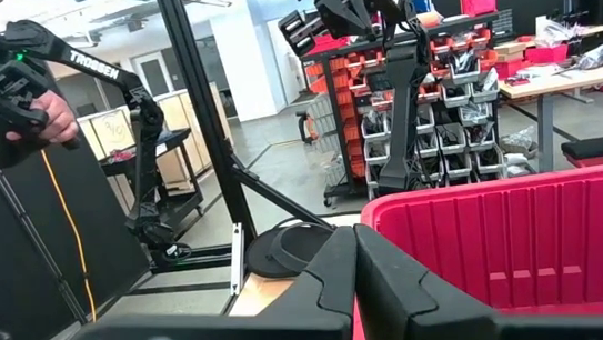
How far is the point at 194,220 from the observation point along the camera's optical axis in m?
3.380

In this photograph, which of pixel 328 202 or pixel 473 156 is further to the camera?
pixel 328 202

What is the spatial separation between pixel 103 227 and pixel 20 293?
1.906ft

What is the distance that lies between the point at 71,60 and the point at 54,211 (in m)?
1.892

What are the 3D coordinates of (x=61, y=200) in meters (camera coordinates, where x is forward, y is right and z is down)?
(2.272, -1.487, 0.191)

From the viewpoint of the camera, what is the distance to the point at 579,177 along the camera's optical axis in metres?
0.432

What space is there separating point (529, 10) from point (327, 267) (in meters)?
5.076

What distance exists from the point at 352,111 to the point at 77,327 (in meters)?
2.287

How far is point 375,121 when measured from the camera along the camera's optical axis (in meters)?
2.359

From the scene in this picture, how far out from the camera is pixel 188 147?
12.018ft

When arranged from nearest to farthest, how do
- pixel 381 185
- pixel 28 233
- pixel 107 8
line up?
pixel 381 185
pixel 28 233
pixel 107 8

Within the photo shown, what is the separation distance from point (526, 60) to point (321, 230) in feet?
8.090

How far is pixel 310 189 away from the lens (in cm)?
332.5

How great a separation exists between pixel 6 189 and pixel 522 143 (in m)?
3.605

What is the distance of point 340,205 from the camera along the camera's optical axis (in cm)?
285.6

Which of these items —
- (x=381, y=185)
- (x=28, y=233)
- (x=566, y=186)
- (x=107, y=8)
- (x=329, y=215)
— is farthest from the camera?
(x=107, y=8)

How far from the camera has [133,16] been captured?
4.728 m

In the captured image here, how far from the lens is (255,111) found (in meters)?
5.792

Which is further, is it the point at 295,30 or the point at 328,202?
the point at 328,202

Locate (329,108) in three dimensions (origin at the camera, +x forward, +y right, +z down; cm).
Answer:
(277.6, 21.7, -47.3)

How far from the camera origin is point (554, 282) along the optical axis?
479 mm

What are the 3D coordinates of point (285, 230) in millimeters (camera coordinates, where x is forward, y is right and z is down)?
(747, -31, 126)

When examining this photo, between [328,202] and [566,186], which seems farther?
[328,202]
